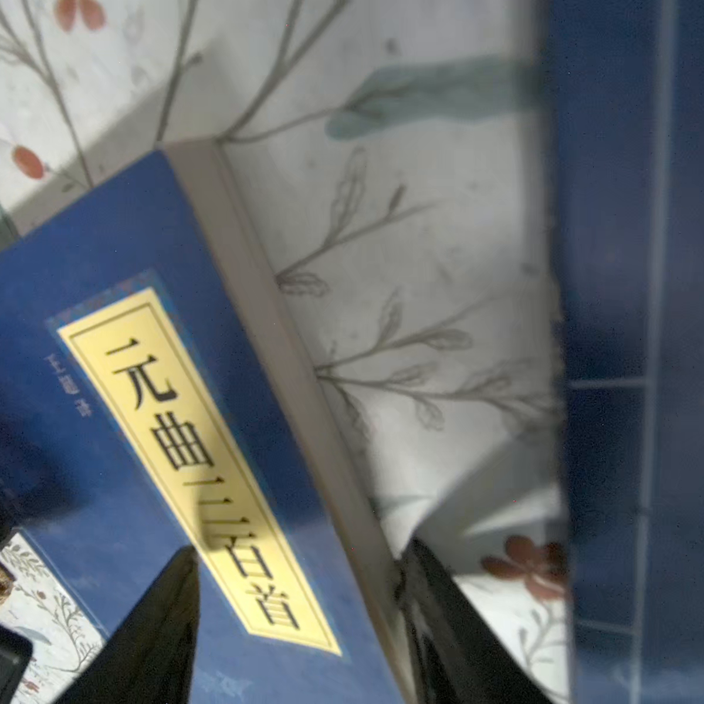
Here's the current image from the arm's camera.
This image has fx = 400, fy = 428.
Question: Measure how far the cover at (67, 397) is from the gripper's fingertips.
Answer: Approx. 68 millimetres.

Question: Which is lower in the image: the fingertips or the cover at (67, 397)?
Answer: The fingertips.

